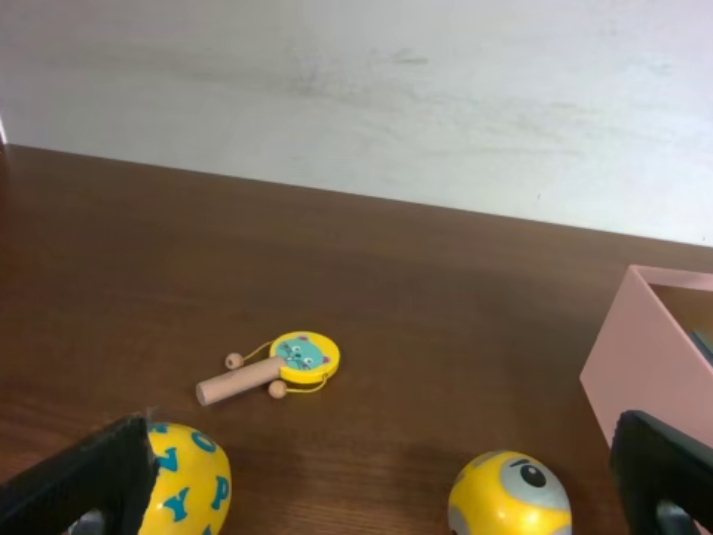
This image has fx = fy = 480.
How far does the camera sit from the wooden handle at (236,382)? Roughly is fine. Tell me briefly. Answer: Maybe 315 mm.
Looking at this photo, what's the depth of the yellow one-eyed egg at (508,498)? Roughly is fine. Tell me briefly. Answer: Close to 210 mm.
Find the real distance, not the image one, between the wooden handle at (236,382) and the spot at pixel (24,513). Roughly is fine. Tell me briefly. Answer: Roughly 255 mm in a straight line.
